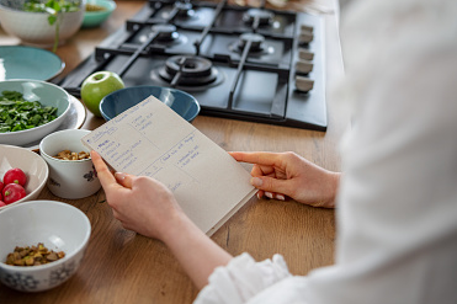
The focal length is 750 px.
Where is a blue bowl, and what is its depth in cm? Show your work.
Location: (144, 92)
Opposite edges: (101, 100), (197, 101)
Apparent size = sqrt((197 - 101)**2 + (101 - 100)**2) = 96 px
Real size ~ 14.0 cm
Distance = focal length * real size / apparent size = 750 * 14.0 / 96 = 109.4 cm
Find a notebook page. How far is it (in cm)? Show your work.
Location: (175, 160)
Opposite edges: (109, 121), (243, 203)
Apparent size = sqrt((243 - 109)**2 + (203 - 121)**2) = 157 px
Real size ~ 19.7 cm
Distance = focal length * real size / apparent size = 750 * 19.7 / 157 = 94.1 cm
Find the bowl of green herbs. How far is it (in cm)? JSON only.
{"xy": [8, 111], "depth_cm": 104.0}
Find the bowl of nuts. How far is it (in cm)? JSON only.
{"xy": [36, 244], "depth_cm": 84.6}
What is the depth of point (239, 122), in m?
1.13
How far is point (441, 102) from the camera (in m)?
0.60
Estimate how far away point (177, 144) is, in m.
0.96
